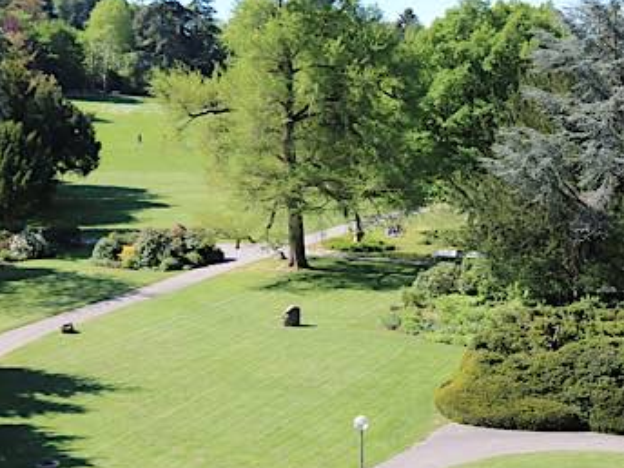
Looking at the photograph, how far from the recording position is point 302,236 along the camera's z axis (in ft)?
161

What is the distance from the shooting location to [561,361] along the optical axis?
26713 millimetres

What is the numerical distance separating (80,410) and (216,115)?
24.0 m

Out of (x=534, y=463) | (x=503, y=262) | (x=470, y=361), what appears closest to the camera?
(x=534, y=463)

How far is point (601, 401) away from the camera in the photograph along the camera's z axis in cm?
2586

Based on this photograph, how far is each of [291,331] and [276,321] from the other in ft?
4.97

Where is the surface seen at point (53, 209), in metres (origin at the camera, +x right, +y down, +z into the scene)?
(-15.16, -1.42, 63.24)

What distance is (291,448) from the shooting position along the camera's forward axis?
24.4 meters

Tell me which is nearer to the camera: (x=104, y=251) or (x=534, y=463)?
(x=534, y=463)

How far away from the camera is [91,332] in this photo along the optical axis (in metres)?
37.0

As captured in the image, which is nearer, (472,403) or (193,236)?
(472,403)

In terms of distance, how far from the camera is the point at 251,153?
153ft

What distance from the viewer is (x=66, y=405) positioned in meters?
28.2

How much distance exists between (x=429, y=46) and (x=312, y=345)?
23.9 m

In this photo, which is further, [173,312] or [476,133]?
[476,133]

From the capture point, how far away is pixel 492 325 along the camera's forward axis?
32.0 metres

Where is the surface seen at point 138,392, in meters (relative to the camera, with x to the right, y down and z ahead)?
(-4.78, 4.44, 29.35)

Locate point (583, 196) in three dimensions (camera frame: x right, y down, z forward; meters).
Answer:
(9.74, -1.35, 36.22)

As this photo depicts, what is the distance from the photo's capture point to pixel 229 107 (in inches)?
1915

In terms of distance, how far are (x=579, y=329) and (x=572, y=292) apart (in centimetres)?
898

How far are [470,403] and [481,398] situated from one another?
320 mm

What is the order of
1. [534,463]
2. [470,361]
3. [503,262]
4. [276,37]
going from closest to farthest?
[534,463] < [470,361] < [503,262] < [276,37]

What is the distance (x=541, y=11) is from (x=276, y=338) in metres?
27.0
